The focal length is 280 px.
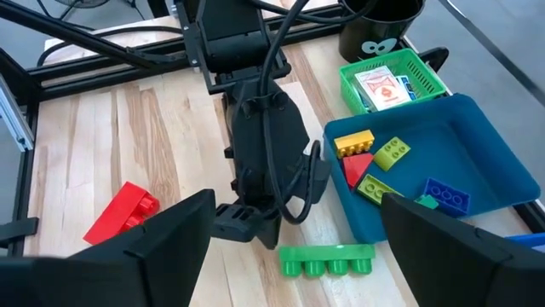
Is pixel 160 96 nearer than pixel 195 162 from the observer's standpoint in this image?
No

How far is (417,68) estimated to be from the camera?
0.506 meters

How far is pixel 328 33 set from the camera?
0.610 m

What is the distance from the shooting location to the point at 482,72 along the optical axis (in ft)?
5.664

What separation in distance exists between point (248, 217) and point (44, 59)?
1.977 feet

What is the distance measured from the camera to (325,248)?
1.212 feet

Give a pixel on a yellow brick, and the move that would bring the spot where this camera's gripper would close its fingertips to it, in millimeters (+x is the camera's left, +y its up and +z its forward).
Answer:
(353, 142), offset (-119, 37, 333)

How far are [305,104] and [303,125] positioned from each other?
0.996 ft

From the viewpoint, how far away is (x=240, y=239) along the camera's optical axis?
0.846 feet

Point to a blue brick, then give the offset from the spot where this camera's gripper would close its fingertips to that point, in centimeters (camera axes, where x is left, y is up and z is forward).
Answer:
[444,195], offset (-25.0, -4.4, 30.7)

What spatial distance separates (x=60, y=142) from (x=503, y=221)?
2.437 ft

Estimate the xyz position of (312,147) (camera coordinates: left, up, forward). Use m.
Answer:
(-0.047, 0.008, 0.324)

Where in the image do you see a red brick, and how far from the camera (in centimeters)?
(358,165), 42.2 centimeters

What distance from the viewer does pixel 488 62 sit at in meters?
1.766

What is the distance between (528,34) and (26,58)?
2.685m

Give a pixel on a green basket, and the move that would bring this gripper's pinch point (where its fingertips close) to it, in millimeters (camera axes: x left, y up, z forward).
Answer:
(427,75), offset (-265, 160, 382)

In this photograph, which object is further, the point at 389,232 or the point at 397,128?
the point at 397,128

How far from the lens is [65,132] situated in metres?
0.498

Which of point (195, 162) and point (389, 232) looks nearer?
point (389, 232)

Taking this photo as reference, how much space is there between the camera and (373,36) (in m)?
0.495

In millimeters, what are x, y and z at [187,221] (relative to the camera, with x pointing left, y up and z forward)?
(25, -19, 80)
